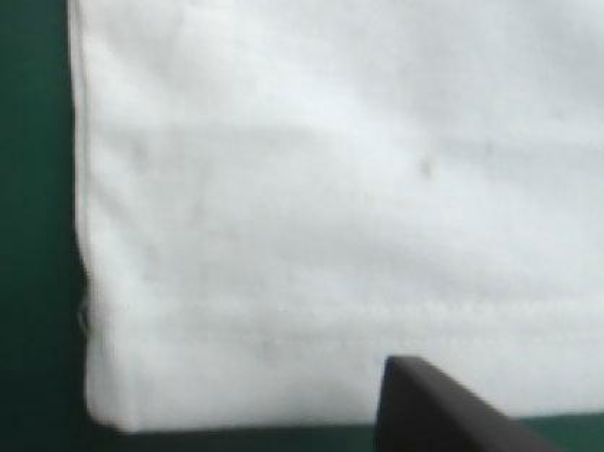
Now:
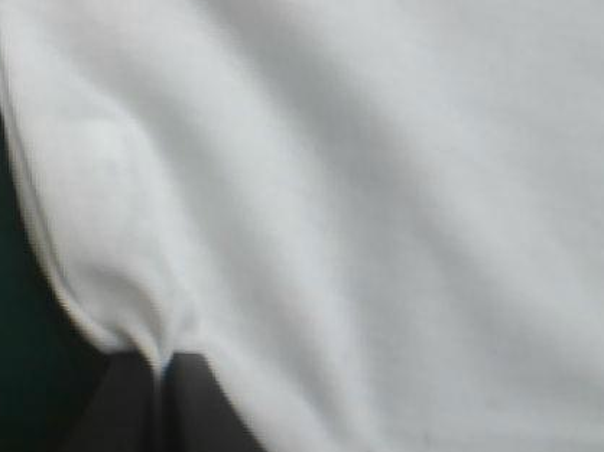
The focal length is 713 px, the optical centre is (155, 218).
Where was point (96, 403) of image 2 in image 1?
on the gripper
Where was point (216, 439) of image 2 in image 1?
on the gripper
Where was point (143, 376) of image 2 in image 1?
on the gripper
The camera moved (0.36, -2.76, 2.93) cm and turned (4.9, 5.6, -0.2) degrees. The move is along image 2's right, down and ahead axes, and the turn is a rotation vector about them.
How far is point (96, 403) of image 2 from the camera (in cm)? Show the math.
In image 1: it moves with the camera, so can't triangulate
Depth by eye ≈ 9.8 cm
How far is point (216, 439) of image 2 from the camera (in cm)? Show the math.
In image 1: it moves with the camera, so can't triangulate
Depth by eye ≈ 8.9 cm
